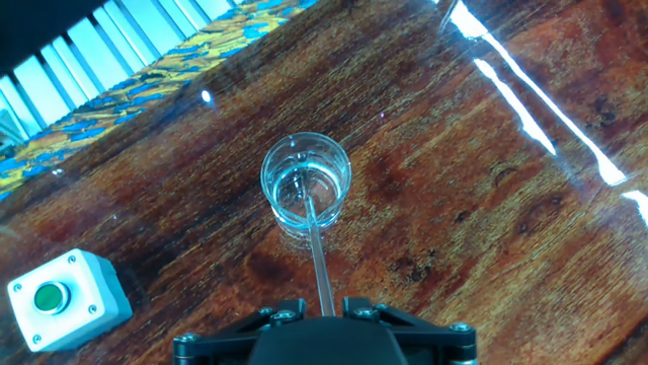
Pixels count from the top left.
Operator: Looking at this photo, what's the depth of the spot at pixel x=242, y=127? Report lengths in centimetres. Use a full sentence.
Robot: The picture puts the spot at pixel x=242, y=127 at a depth of 56.1 cm.
Operator: how far away is the spot at pixel x=331, y=248 from the spot at pixel x=601, y=91
Report lengths in centimetres. Use a full sentence.
Robot: The vector from the spot at pixel x=601, y=91 to the spot at pixel x=331, y=248 has a length of 40.6 cm.
Operator: Tell me the distance between the spot at pixel x=622, y=71 and the spot at pixel x=471, y=65. Report lengths in centimetres. Use a full sentence.
Robot: The real-world distance between the spot at pixel x=622, y=71 and the spot at pixel x=471, y=65 is approximately 20.1 cm.
Operator: Could you work out the distance between the spot at pixel x=242, y=127 and the spot at pixel x=404, y=148? Report lengths in centimetres. Use a full sentence.
Robot: In the real scene, the spot at pixel x=242, y=127 and the spot at pixel x=404, y=148 are separated by 20.0 cm, point to point.
Operator: How far does the spot at pixel x=601, y=91 lie from the point of view of this shot? Report lengths in centimetres. Use a full sentence.
Robot: The spot at pixel x=601, y=91 appears at a camera distance of 59.2 cm.
Operator: How far away from the viewer does the spot at pixel x=578, y=335 sit? Report lengths in centimetres. Use a full sentence.
Robot: The camera's distance to the spot at pixel x=578, y=335 comes out to 50.3 cm.
